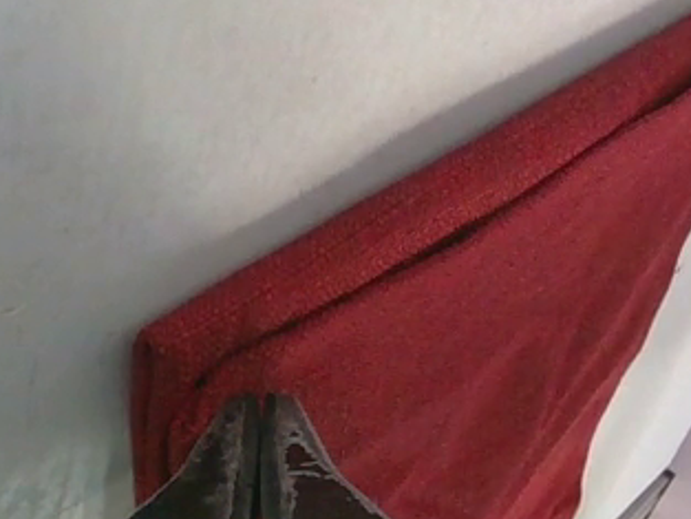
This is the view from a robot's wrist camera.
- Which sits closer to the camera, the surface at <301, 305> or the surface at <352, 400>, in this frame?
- The surface at <301, 305>
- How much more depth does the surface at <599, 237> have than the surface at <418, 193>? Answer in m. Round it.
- 0.08 m
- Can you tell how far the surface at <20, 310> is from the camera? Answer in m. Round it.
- 0.10 m
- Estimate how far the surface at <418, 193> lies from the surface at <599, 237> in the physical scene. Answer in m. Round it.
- 0.09 m
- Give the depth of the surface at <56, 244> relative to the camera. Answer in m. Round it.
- 0.10 m
